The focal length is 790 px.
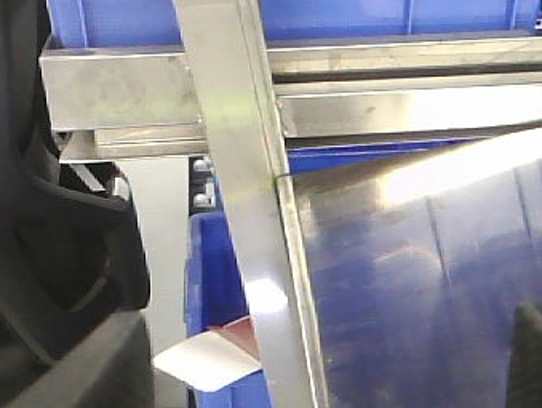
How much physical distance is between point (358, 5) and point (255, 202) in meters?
0.202

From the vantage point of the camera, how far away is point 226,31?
2.021ft

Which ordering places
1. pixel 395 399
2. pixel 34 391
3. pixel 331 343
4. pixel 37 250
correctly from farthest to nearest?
1. pixel 37 250
2. pixel 331 343
3. pixel 395 399
4. pixel 34 391

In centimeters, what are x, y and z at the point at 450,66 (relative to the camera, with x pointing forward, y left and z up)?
(71.8, -16.6, 12.8)

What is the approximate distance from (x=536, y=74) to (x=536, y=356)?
2.133 feet

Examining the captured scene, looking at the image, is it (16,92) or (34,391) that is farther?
(16,92)

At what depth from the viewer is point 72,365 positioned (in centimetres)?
10.1

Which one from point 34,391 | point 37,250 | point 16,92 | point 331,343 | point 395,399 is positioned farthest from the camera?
point 37,250

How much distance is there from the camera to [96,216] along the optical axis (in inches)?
44.39

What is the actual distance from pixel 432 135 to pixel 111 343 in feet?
2.100

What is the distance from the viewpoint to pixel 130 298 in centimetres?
117.9

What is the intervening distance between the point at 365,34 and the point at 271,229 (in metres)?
0.201

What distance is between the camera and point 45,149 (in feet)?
3.457

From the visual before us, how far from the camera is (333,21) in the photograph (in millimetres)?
712

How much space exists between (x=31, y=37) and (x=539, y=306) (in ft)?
3.071

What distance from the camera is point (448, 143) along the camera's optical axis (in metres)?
0.716

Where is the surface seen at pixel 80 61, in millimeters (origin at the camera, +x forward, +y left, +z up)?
(675, 160, 121)

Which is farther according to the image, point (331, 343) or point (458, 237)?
point (458, 237)

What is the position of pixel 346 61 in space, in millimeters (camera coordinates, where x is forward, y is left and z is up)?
(705, -68, 129)

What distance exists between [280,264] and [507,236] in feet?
0.755

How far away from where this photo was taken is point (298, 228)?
1.999 ft

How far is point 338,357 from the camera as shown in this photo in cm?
48.5

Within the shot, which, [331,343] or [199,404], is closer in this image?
[331,343]
